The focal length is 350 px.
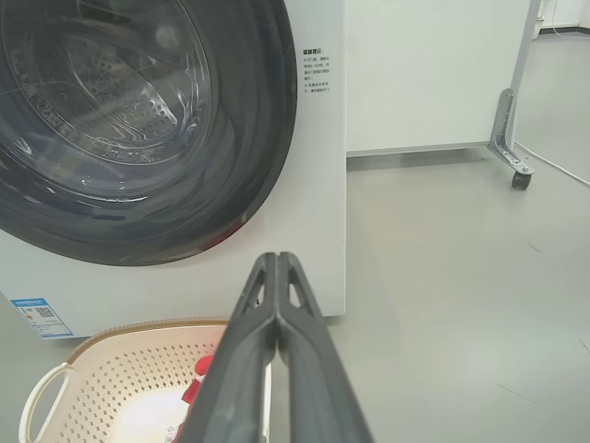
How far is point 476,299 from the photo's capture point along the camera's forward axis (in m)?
0.633

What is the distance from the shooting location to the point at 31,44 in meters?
0.369

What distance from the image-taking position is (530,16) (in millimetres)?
841

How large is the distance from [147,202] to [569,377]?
0.651 meters

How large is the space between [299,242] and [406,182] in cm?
59.7

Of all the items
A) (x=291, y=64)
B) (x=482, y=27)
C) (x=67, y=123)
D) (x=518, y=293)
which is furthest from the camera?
(x=482, y=27)

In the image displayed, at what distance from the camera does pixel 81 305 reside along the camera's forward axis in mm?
548

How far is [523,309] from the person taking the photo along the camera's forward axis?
605 millimetres

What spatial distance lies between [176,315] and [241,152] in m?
0.328

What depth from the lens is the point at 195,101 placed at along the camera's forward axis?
398 millimetres

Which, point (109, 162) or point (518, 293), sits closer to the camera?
point (109, 162)

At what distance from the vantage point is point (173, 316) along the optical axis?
57.0 centimetres

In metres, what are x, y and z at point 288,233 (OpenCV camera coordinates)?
(-0.010, 0.017, 0.485)

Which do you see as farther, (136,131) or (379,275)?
(379,275)

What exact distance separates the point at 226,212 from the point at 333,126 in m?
0.165

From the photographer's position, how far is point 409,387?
510 millimetres

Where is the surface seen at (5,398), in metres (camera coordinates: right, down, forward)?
(-0.489, 0.298, 0.544)

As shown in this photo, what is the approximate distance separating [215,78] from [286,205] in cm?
17.9

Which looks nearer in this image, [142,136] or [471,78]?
[142,136]

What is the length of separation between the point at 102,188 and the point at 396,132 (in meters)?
0.797

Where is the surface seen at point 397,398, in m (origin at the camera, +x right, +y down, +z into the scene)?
(0.150, 0.259, 0.497)

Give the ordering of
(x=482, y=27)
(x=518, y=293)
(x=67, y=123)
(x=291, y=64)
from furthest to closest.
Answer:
(x=482, y=27) → (x=518, y=293) → (x=67, y=123) → (x=291, y=64)

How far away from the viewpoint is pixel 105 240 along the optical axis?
1.458 ft
